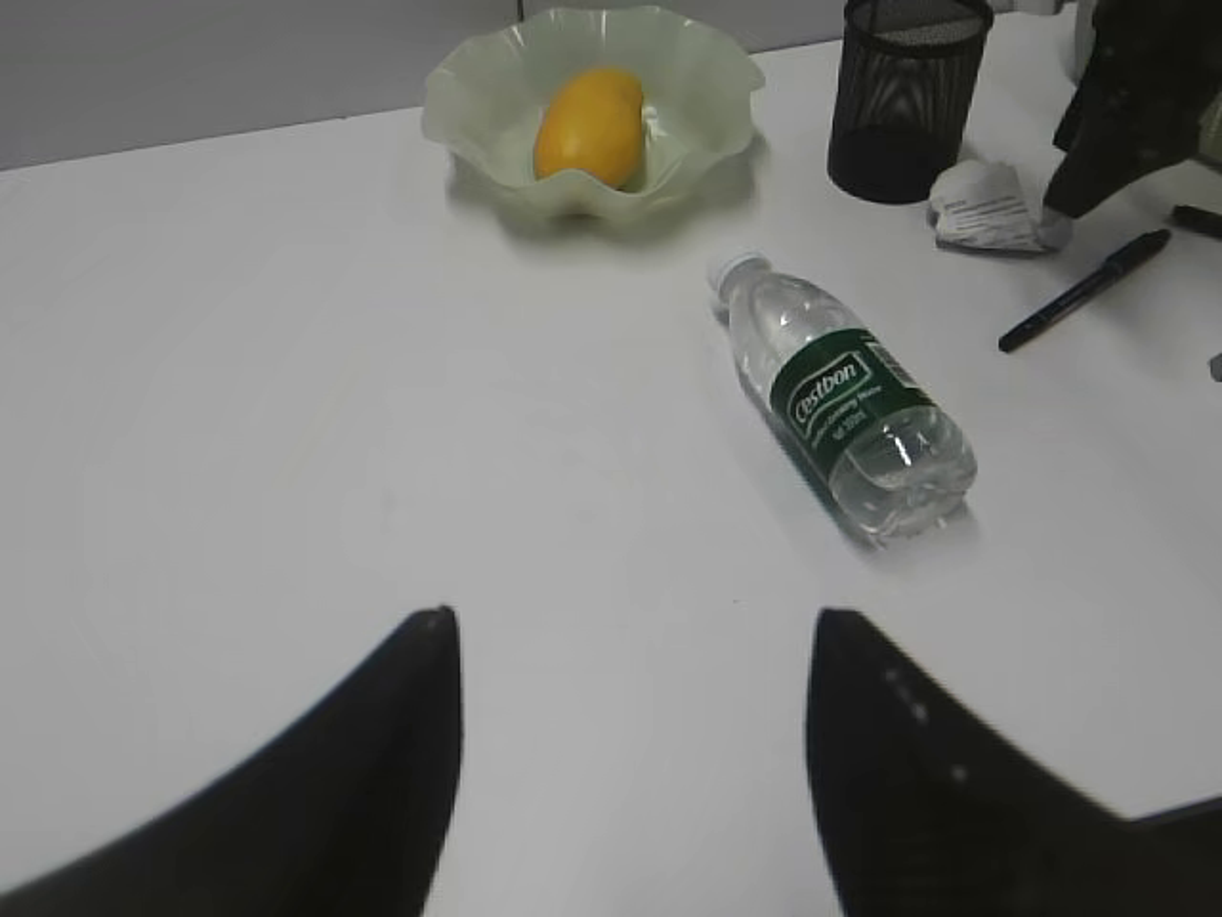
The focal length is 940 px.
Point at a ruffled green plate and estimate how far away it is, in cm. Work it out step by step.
Pixel: (480, 98)
Edge pixels: (422, 117), (751, 117)
Size in pixels = 751 - 422 = 329 px
True size ≈ 19.9 cm
Depth = focal length * true size / size in pixels = 940 * 19.9 / 329 = 56.9 cm
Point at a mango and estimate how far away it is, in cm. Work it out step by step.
Pixel: (589, 128)
Edge pixels: (543, 119), (642, 131)
Size in pixels = sqrt((642 - 543)^2 + (131 - 119)^2) = 100 px
True size ≈ 6.1 cm
Depth = focal length * true size / size in pixels = 940 * 6.1 / 100 = 57.3 cm
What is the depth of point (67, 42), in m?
0.603
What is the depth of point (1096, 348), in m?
0.489
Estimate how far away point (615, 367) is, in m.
0.498
